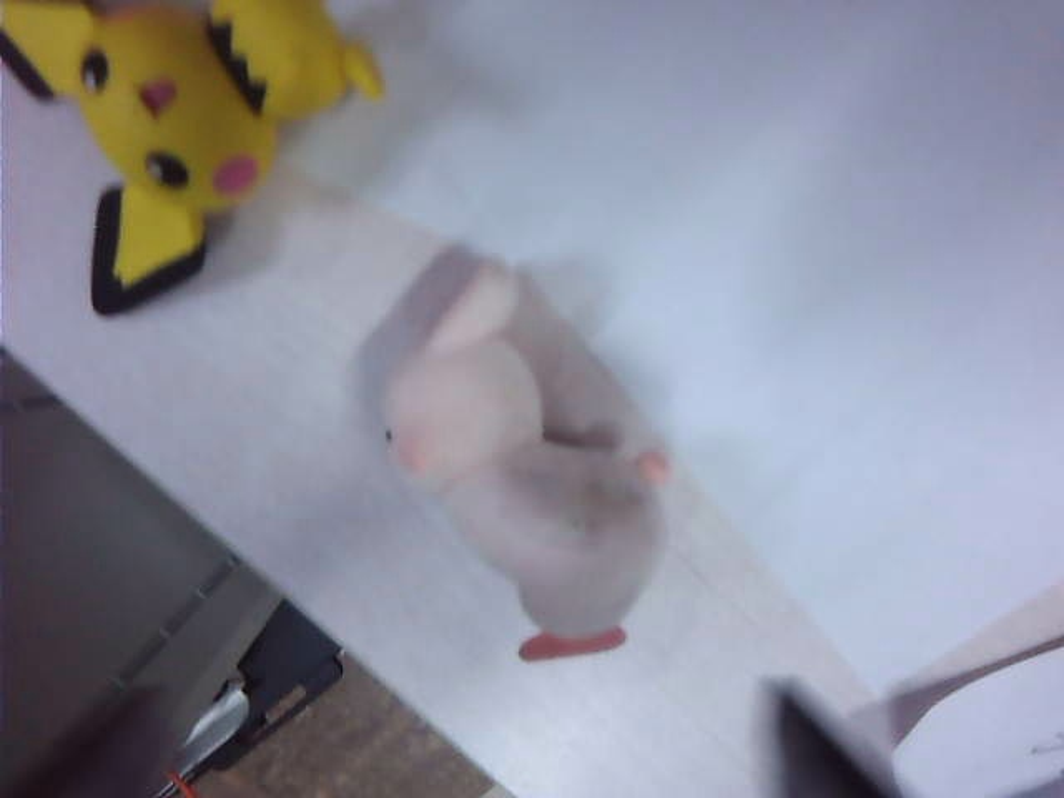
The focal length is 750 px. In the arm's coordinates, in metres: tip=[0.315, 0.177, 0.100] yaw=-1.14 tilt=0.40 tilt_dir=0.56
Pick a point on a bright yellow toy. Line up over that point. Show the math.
Bright yellow toy: pixel (183, 92)
Going straight down, the gripper lands at: (505, 575)
Error right in the image ≈ -0.052 m
Error up in the image ≈ 0.080 m
Image right, in the arm's axes = (cos(yaw), sin(yaw)) = (cos(-1.14), sin(-1.14)) = (0.418, -0.909)
Image up, in the arm's axes = (-sin(yaw), cos(yaw)) = (0.909, 0.418)
Move = error right · image right + error up · image up = -0.052 · (0.418, -0.909) + 0.080 · (0.909, 0.418) = (0.051, 0.081) m
Target = tip + move = (0.315, 0.177) + (0.051, 0.081) = (0.366, 0.258) m
Length of the move = √(0.051² + 0.081²) = 0.096 m
Lined up already (within 0.02 m)? 0.096 ≥ 0.02, so no
